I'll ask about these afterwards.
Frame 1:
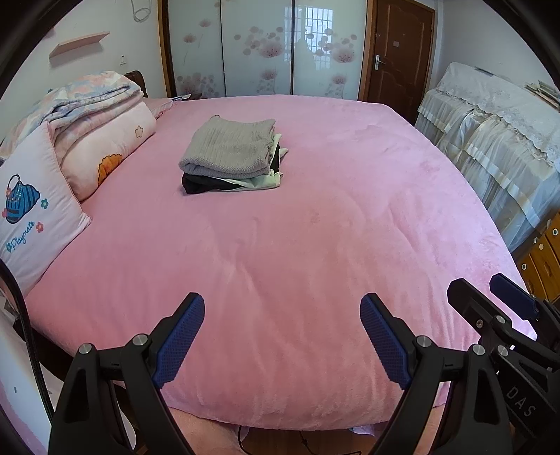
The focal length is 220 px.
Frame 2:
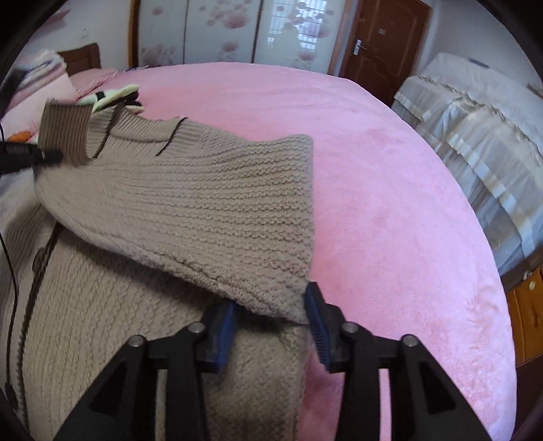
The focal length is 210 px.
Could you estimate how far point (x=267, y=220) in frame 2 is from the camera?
14.8 centimetres

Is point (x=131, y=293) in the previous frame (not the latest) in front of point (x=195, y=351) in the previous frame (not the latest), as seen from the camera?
no

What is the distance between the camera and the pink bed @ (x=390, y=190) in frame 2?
23.3 centimetres

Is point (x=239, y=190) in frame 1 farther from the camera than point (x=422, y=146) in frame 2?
yes

